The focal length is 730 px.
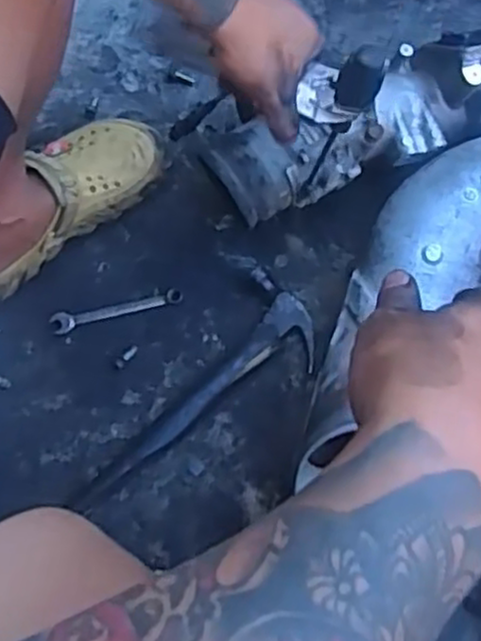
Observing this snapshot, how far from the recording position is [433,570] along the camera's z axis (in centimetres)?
23.9

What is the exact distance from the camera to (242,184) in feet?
2.33

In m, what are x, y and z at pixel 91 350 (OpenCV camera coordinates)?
(-0.156, 0.024, 0.824)

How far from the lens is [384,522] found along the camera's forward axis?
0.782ft

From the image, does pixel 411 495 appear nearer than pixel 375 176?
Yes

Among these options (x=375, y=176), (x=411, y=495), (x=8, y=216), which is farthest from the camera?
(x=375, y=176)

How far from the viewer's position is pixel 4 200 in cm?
72.5

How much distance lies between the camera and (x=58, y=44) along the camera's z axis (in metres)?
0.59

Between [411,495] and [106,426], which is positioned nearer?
[411,495]

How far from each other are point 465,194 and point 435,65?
0.559 ft

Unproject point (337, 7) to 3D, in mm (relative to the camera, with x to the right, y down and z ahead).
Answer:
(136, -447, 964)

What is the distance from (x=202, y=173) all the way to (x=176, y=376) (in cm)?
25.5

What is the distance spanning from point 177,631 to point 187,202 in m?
0.69

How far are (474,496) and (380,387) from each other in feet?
0.17

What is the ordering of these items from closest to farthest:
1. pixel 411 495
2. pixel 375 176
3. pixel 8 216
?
pixel 411 495, pixel 8 216, pixel 375 176

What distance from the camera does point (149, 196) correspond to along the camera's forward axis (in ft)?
2.83

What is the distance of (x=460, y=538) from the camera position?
245mm

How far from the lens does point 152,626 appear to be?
9.19 inches

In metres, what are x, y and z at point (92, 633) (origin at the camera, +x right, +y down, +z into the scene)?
(-0.041, 0.088, 0.238)

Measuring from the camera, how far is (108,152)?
822 mm

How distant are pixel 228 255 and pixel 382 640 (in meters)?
0.65

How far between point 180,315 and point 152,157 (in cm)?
18.3
